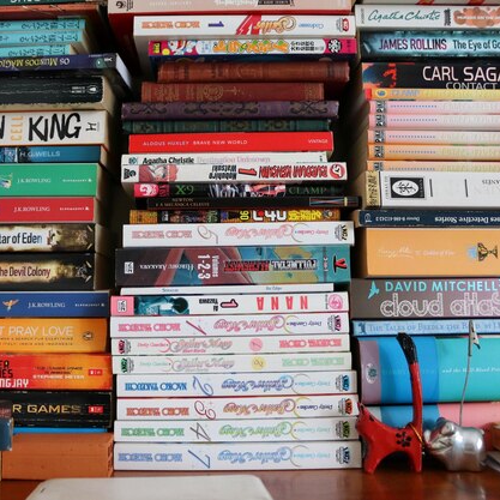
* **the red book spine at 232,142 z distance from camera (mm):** 703
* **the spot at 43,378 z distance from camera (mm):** 683
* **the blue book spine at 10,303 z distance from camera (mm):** 709
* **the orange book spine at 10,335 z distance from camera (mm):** 706
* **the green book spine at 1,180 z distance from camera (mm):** 720
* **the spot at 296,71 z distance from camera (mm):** 714
